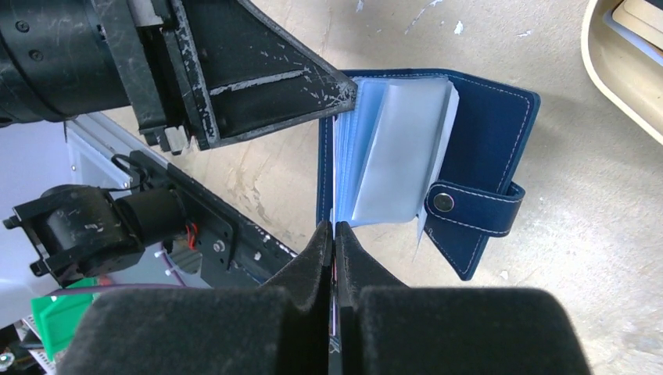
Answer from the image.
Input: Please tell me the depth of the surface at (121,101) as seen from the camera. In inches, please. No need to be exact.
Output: 6 inches.
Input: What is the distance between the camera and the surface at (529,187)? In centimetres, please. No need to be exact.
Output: The depth is 21 centimetres.
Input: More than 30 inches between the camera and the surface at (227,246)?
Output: no
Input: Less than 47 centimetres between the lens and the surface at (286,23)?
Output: yes
